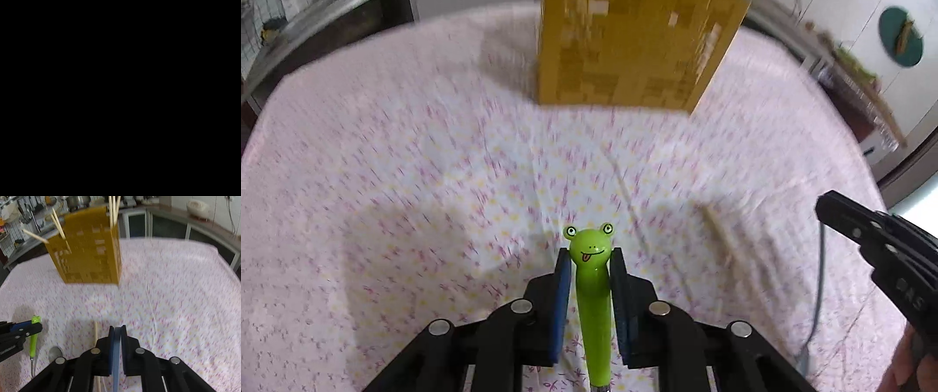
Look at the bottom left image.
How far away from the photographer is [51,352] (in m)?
0.16

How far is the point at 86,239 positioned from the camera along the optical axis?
0.19 meters

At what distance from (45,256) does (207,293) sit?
0.62 metres

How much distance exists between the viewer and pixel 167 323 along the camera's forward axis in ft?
0.64

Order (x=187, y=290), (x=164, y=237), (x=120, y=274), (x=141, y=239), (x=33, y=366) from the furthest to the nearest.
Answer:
1. (x=164, y=237)
2. (x=141, y=239)
3. (x=120, y=274)
4. (x=187, y=290)
5. (x=33, y=366)

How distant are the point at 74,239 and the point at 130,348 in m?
0.20

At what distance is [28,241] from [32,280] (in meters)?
0.96

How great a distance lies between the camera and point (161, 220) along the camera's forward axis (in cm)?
98.7

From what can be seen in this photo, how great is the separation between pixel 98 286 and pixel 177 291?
185 millimetres

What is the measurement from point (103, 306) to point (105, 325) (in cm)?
4.2

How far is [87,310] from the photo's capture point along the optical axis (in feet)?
0.75

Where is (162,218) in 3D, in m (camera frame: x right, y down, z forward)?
(0.448, -0.801, 0.960)

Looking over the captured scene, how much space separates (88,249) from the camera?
202 millimetres

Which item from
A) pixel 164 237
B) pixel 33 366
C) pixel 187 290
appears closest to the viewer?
pixel 33 366

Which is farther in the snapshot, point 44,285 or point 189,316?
point 44,285

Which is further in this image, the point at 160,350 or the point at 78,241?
the point at 78,241

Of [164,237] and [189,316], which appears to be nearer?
[189,316]

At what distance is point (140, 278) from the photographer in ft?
0.89

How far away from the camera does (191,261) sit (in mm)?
303

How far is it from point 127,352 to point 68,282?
260 millimetres

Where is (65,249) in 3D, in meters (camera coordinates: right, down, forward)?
(-0.113, -0.093, 0.205)

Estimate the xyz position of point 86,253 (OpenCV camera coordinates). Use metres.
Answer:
(-0.067, -0.080, 0.210)

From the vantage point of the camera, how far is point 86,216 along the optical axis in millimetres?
214
